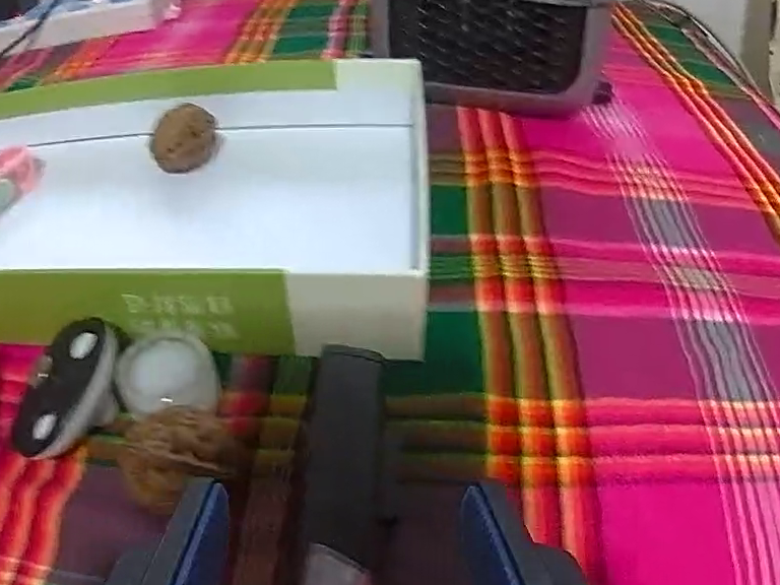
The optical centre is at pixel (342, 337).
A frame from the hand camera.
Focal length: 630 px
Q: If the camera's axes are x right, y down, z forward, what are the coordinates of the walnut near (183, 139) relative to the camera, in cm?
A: [-6.6, -8.4, 25.1]
